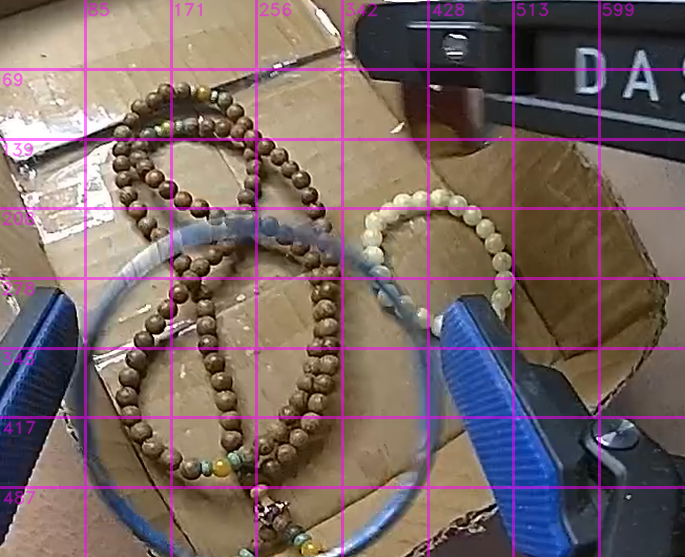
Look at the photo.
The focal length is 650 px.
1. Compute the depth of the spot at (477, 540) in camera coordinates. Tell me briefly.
Around 21.8 centimeters.
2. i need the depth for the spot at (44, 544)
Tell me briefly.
Around 17.8 centimeters.
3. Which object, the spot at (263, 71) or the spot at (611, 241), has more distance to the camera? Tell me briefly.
The more distant is the spot at (263, 71).
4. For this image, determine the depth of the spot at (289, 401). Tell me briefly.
It's about 20.8 centimeters away.
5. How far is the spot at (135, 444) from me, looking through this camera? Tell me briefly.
19.0 centimeters from the camera.
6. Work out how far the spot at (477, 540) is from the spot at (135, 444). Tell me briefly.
Straight line: 12.3 centimeters.
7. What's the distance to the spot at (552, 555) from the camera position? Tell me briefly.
Somewhere near 7.5 centimeters.
